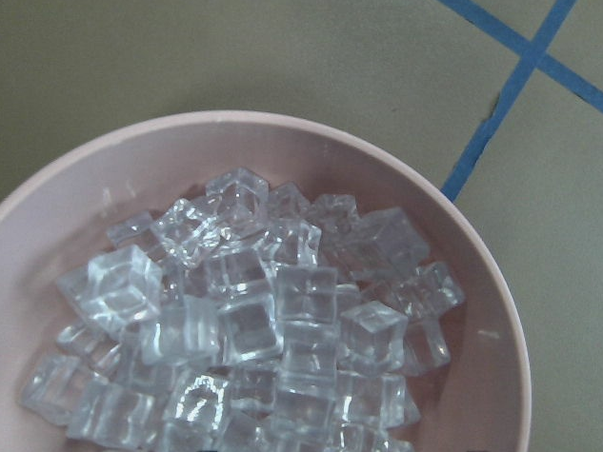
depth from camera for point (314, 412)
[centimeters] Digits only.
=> 17.9
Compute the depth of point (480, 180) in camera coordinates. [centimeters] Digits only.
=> 24.6
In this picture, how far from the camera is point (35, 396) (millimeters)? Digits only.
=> 176
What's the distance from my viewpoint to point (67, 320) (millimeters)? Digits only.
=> 193
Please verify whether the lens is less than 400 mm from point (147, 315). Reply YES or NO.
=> YES
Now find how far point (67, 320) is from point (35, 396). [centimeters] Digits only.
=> 3.2
